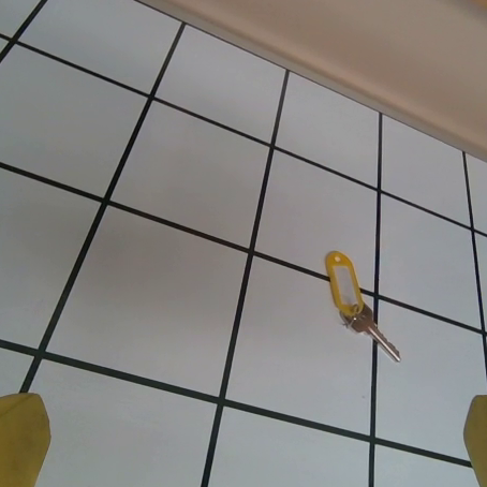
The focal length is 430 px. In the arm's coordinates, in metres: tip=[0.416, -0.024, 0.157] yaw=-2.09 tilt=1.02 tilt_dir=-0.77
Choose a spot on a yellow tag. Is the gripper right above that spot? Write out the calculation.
Yellow tag: pixel (355, 306)
Going straight down, the gripper lands at: (147, 458)
Error right in the image ~ 0.127 m
Error up in the image ~ 0.098 m
Image right, in the arm's axes = (cos(yaw), sin(yaw)) = (cos(-2.09), sin(-2.09)) = (-0.496, -0.868)
Image up, in the arm's axes = (-sin(yaw), cos(yaw)) = (0.868, -0.496)
Move = error right * image right + error up * image up = 0.127 * (-0.496, -0.868) + 0.098 * (0.868, -0.496) = (0.022, -0.159) m
Target = tip + move = (0.416, -0.024) + (0.022, -0.159) = (0.438, -0.183) m
Length of the move = sqrt(0.022**2 + (-0.159)**2) = 0.161 m
Lined up (within 0.02 m)? 0.161 >= 0.02, so no
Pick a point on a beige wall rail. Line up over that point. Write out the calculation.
Beige wall rail: pixel (425, 75)
Going straight down, the gripper lands at: (147, 458)
Error right in the image ~ 0.222 m
Error up in the image ~ 0.346 m
Image right, in the arm's axes = (cos(yaw), sin(yaw)) = (cos(-2.09), sin(-2.09)) = (-0.496, -0.868)
Image up, in the arm's axes = (-sin(yaw), cos(yaw)) = (0.868, -0.496)
Move = error right * image right + error up * image up = 0.222 * (-0.496, -0.868) + 0.346 * (0.868, -0.496) = (0.190, -0.364) m
Target = tip + move = (0.416, -0.024) + (0.190, -0.364) = (0.606, -0.388) m
Length of the move = sqrt(0.190**2 + (-0.364)**2) = 0.411 m
Lined up before the move (within 0.02 m)? 0.411 >= 0.02, so no
